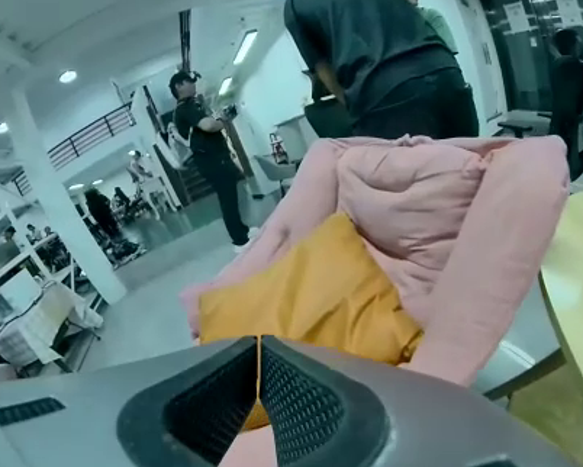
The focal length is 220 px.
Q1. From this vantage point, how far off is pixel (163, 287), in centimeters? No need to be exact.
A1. 191 cm.

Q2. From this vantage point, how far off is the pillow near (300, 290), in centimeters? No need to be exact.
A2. 42 cm.

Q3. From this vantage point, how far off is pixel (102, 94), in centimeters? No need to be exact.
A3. 469 cm.

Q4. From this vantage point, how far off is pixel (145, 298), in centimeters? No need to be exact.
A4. 184 cm.

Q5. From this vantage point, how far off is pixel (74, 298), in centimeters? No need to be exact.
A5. 124 cm.

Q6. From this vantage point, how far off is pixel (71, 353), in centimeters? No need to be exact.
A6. 128 cm.

